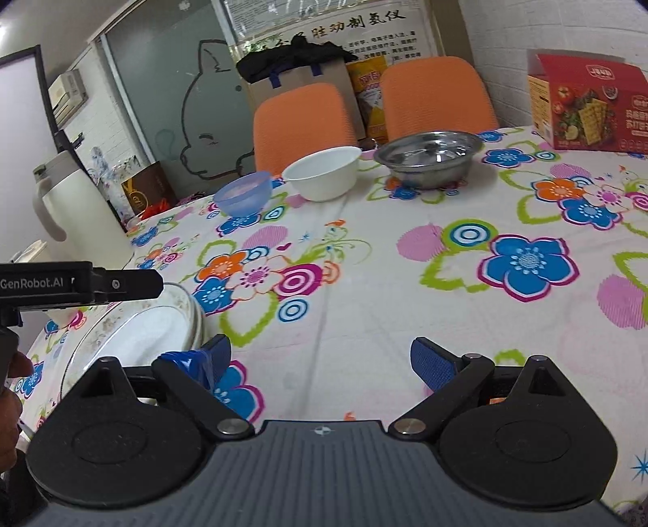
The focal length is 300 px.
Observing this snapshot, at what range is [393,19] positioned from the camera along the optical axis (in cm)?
100.8

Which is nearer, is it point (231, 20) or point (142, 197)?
point (231, 20)

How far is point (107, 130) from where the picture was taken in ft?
5.022

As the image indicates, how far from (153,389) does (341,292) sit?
0.194 meters

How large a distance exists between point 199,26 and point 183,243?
142.9 cm

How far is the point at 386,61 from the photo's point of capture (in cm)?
114.9

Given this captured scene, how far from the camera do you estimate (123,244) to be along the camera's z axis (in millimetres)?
499

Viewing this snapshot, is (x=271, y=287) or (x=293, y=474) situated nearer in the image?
(x=293, y=474)

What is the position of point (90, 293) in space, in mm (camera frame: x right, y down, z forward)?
(-107, 13, 108)

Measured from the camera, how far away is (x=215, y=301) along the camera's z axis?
0.307 m

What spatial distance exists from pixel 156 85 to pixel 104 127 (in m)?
0.574

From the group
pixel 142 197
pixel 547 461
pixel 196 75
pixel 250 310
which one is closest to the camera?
pixel 547 461

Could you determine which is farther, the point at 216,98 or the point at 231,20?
the point at 216,98

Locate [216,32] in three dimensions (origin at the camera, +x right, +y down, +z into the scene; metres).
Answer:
(-0.549, -1.187, 1.140)

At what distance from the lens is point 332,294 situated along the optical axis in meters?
0.259

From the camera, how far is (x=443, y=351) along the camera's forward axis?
11.0cm

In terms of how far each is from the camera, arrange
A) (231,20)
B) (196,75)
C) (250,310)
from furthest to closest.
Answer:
(196,75)
(231,20)
(250,310)

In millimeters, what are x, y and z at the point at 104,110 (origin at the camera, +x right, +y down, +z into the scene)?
(-1468, -1033, 1427)

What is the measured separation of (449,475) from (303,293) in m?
0.236

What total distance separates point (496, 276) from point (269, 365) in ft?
0.623

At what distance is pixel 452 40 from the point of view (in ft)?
3.356

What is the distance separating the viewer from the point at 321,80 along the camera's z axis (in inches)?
43.09

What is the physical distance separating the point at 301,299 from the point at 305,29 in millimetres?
1404
